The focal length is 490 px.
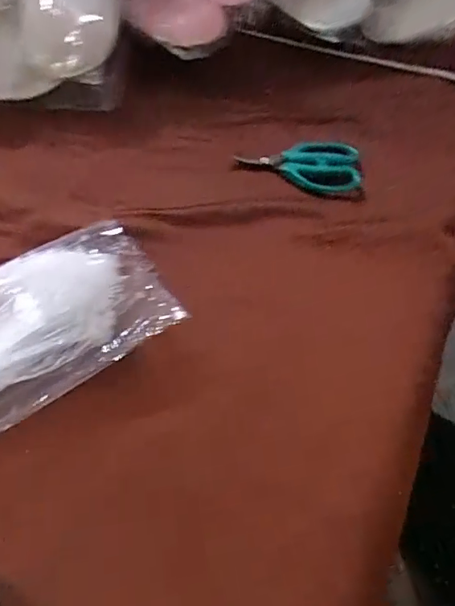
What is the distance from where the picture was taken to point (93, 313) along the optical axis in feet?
1.284

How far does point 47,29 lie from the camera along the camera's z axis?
1.946 feet

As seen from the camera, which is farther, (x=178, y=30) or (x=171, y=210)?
(x=178, y=30)

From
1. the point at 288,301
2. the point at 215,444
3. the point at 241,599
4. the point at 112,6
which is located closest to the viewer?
the point at 241,599

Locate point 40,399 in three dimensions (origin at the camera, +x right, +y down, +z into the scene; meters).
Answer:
(-0.136, 0.070, 0.355)

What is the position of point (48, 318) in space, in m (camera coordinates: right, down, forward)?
(-0.140, 0.012, 0.381)

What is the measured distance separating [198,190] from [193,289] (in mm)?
133

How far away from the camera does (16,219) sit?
48.2 cm

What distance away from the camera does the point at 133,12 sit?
0.642m

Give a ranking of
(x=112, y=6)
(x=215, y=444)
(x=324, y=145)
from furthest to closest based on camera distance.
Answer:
(x=112, y=6), (x=324, y=145), (x=215, y=444)

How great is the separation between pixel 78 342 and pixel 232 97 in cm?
43.5

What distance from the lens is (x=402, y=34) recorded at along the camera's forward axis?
0.738 meters

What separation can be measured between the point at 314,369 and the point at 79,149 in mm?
349

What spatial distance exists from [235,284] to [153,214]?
0.118 meters

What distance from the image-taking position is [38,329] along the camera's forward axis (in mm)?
379

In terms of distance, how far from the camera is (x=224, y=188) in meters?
0.521

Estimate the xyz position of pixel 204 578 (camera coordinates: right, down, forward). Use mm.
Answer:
(-15, 184, 325)

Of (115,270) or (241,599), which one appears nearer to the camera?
(241,599)

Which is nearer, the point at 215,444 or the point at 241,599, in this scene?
the point at 241,599

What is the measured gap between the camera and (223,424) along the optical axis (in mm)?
382

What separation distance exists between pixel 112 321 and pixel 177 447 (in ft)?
0.368

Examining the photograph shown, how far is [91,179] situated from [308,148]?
0.802 ft

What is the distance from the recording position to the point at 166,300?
15.93 inches
